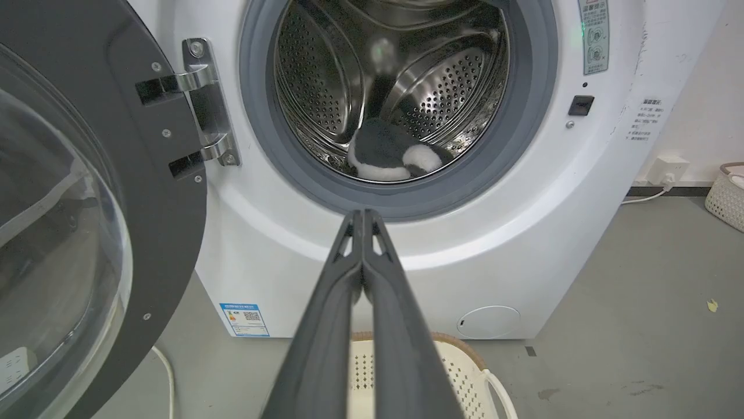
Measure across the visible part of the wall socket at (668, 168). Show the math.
True size ≈ 10.2 cm
Opposite edges: (660, 185), (674, 156)
Apparent size = √((674 − 660)² + (185 − 156)²) = 32 px
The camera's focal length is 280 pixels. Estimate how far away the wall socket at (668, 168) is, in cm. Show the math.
Depth = focal length × true size ÷ apparent size = 280 × 10.2 ÷ 32 = 89.2 cm
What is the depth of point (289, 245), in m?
0.417
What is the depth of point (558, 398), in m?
0.491
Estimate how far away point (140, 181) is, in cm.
25.3
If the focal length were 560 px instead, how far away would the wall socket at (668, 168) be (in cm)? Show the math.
Depth = focal length × true size ÷ apparent size = 560 × 10.2 ÷ 32 = 178.5 cm
